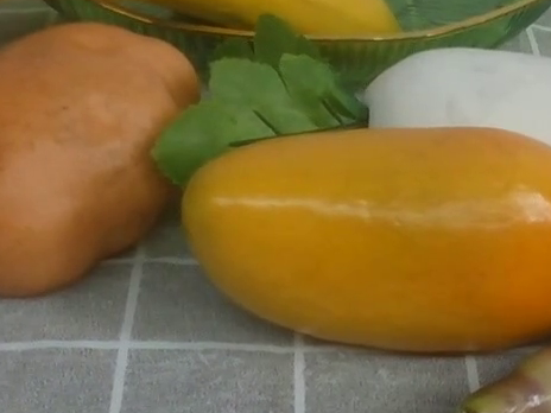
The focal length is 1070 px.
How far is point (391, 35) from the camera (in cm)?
36.6
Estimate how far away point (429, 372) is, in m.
0.298
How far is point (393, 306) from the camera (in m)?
0.275
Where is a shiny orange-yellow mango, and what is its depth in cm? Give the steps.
Position in the image: (401, 240)
Edge pixels: (402, 128), (405, 351)
Span in pixels = √((405 − 402)² + (351 − 128)²) = 223 px
True span ≈ 5.9 cm
Depth = focal length × true span ÷ span in pixels = 1070 × 5.9 ÷ 223 = 28.3 cm
